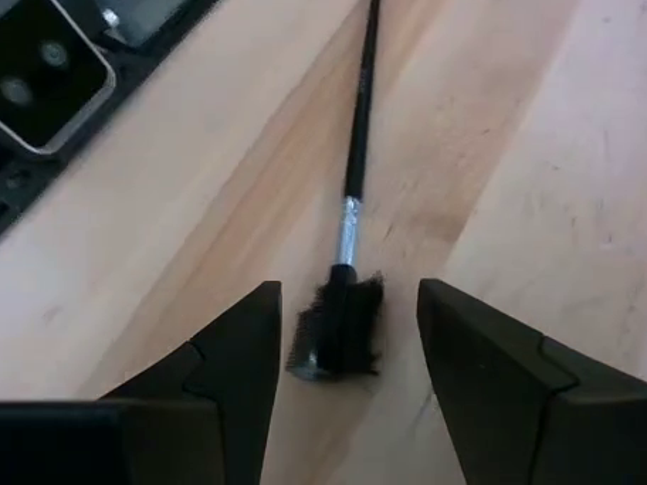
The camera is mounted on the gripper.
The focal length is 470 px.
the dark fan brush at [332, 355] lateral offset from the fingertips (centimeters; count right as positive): -0.7
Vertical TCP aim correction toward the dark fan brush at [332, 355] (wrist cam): down
